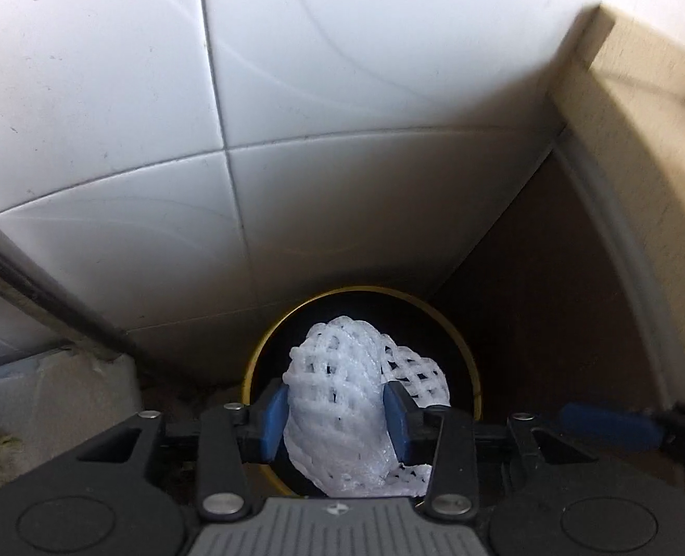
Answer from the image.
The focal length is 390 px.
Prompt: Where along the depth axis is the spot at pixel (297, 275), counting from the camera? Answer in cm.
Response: Its depth is about 36.8 centimetres.

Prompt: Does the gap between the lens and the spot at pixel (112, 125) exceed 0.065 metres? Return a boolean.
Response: true

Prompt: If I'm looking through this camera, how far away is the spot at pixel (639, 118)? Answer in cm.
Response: Depth: 15.5 centimetres.

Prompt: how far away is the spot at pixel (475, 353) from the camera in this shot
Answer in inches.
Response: About 16.1 inches from the camera.

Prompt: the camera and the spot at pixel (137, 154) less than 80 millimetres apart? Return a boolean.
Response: false

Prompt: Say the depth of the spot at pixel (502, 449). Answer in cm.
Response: Approximately 8.9 centimetres.

